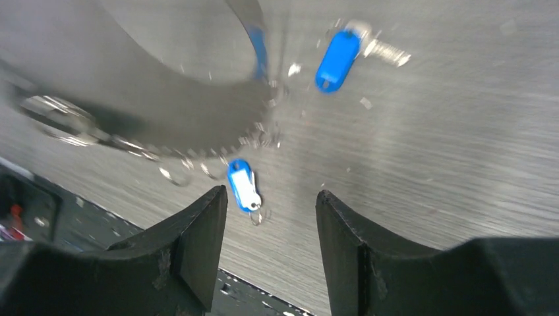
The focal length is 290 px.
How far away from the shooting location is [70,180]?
354 millimetres

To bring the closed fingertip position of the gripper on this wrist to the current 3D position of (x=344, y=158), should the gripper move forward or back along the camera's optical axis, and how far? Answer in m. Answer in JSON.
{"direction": "forward", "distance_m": 0.071}

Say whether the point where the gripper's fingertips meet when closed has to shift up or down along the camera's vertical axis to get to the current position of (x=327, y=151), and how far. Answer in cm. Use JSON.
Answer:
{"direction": "up", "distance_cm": 2.6}

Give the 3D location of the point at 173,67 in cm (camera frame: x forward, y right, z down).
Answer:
(28.5, -10.3, -9.5)

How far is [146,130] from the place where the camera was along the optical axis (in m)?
0.30

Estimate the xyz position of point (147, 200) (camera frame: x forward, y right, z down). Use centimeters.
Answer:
(30.4, -13.7, 4.2)

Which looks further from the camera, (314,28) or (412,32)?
(314,28)

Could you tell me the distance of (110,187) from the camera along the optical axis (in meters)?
0.33

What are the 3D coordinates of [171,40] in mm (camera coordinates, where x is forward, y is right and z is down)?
(285, -106, -122)

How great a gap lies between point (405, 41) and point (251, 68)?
124 millimetres

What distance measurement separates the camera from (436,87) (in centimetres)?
19.5

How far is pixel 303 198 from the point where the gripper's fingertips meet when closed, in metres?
0.09

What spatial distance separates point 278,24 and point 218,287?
0.24m

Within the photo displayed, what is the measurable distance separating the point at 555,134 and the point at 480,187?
5.0 cm

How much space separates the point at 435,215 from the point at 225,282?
18.9cm

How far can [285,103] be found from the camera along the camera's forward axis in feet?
0.78

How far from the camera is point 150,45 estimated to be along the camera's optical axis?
296 millimetres

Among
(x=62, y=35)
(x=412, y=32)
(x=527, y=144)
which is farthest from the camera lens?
(x=62, y=35)

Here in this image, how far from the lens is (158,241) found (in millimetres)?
80

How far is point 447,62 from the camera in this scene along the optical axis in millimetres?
192

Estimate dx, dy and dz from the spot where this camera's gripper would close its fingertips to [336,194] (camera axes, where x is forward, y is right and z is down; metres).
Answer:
(0.075, 0.051, 0.008)

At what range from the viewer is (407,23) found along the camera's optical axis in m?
0.20

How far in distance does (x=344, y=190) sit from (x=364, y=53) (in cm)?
10.5

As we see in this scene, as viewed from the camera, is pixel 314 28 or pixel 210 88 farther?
pixel 210 88

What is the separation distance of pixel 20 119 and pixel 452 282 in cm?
52.7

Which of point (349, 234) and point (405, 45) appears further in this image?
point (405, 45)

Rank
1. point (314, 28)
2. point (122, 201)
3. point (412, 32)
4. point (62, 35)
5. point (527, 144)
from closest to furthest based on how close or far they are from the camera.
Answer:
point (527, 144) < point (412, 32) < point (314, 28) < point (122, 201) < point (62, 35)
